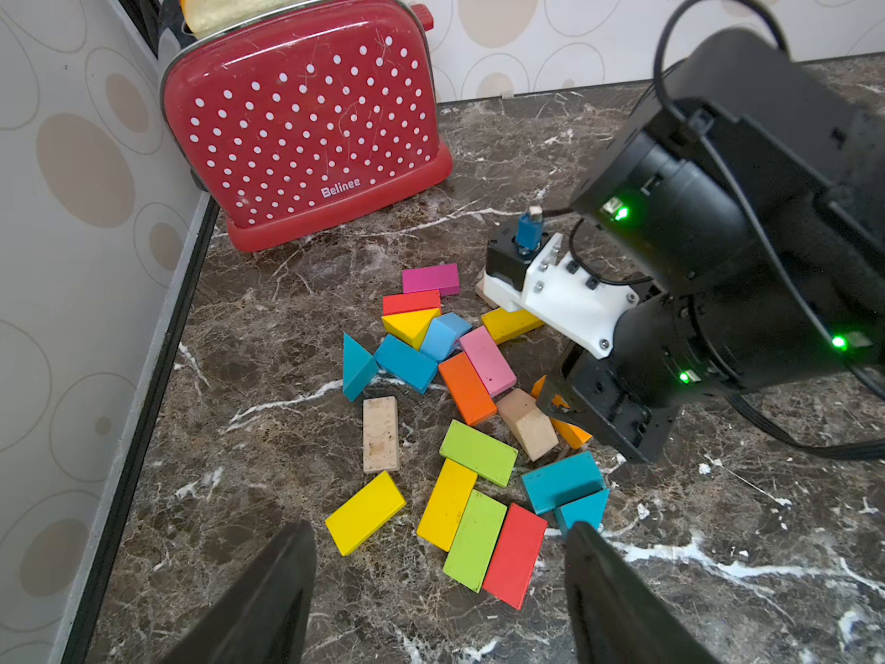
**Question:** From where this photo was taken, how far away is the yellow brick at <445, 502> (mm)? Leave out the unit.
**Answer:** 297

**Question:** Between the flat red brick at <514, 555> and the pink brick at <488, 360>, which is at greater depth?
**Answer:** pink brick

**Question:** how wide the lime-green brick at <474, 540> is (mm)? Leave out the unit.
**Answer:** 30

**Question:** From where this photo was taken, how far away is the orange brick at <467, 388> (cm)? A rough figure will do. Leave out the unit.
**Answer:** 34

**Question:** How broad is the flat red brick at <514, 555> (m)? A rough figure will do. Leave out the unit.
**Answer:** 0.03

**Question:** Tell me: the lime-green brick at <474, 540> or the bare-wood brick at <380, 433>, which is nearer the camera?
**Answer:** lime-green brick

